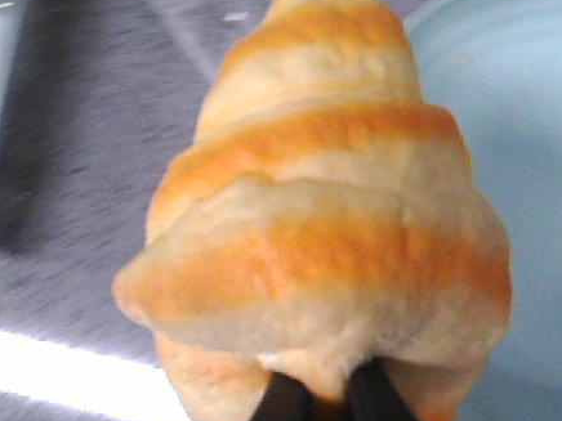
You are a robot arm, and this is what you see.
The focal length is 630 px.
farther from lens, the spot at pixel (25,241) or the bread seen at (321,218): the spot at pixel (25,241)
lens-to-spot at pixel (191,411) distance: 120 mm
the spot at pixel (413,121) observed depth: 117 mm
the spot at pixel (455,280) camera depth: 111 mm
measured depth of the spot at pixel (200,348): 109 mm
